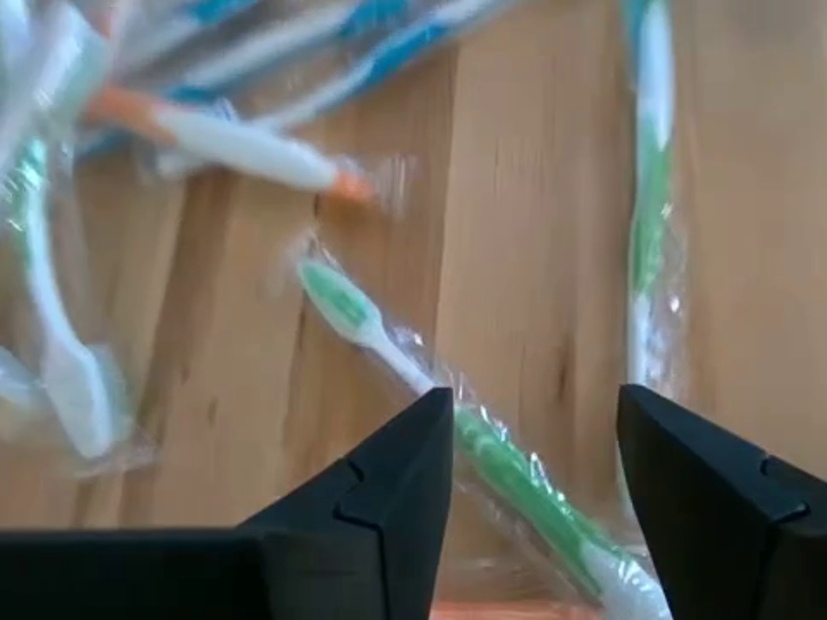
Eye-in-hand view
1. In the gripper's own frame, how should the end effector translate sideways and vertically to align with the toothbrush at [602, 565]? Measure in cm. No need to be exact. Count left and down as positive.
-2, 7
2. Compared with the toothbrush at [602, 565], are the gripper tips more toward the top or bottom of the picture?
top
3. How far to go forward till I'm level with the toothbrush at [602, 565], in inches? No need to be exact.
1
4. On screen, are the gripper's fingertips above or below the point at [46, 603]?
above
